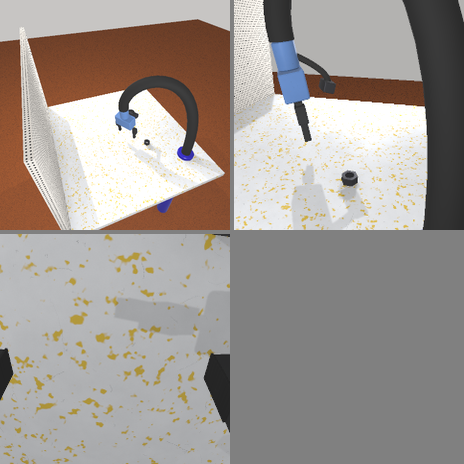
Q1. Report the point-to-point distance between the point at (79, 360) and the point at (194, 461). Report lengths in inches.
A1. Approximately 7.7in

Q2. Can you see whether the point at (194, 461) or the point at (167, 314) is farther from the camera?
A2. The point at (194, 461)

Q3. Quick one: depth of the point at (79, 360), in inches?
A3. Approximately 7.9in

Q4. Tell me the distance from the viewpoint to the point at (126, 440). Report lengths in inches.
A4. Approximately 9.6in

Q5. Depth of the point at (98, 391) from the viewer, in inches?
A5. Approximately 8.5in

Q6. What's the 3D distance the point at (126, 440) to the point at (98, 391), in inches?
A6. Approximately 2.7in

